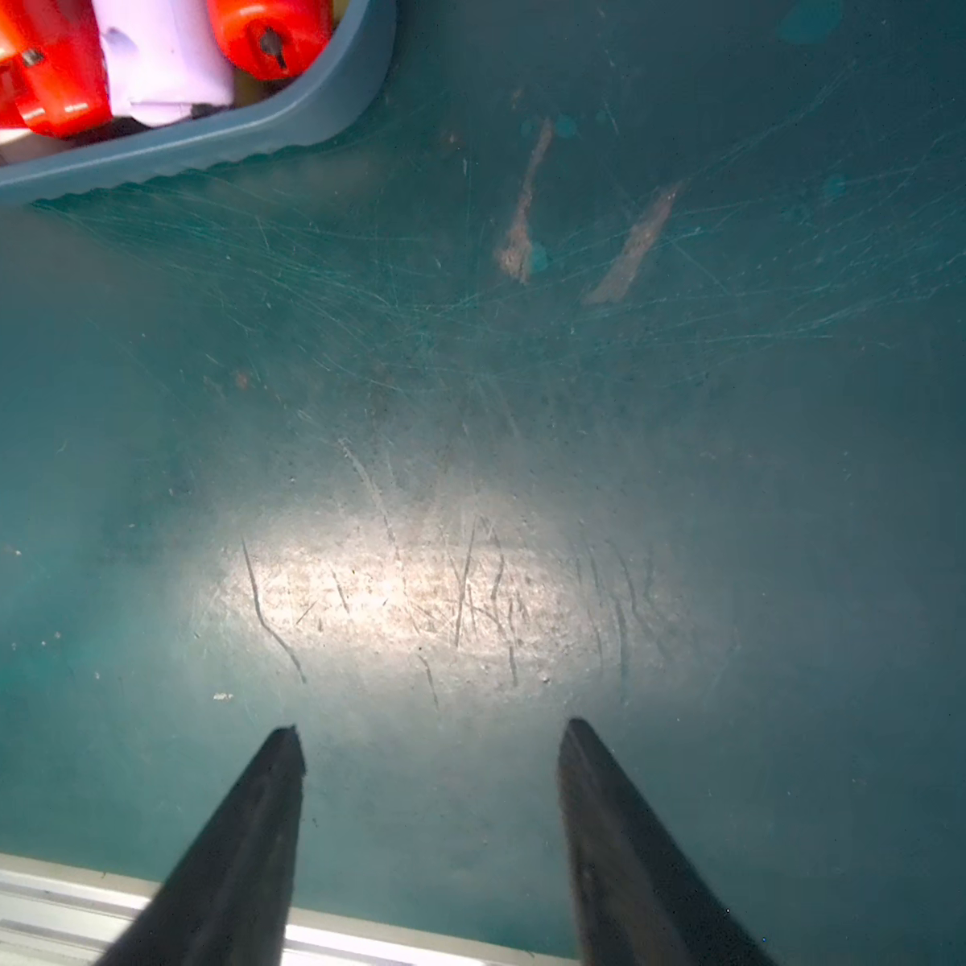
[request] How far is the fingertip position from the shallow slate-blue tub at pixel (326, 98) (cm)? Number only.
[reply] 18.2
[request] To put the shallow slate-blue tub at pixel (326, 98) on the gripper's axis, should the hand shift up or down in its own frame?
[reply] up
